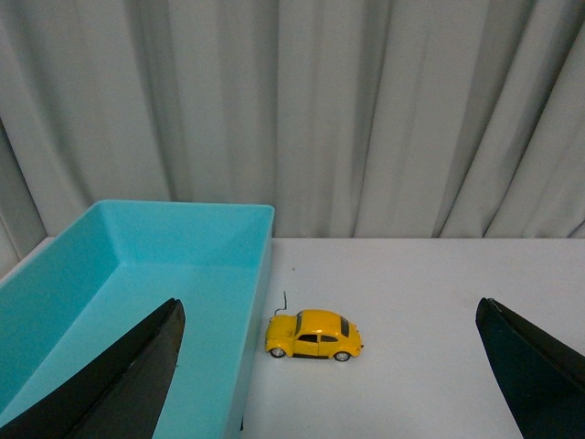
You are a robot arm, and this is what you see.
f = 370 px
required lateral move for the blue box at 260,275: left
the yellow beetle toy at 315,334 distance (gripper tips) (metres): 0.293
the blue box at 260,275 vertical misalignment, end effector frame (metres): down by 0.167
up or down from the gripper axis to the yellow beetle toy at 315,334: down
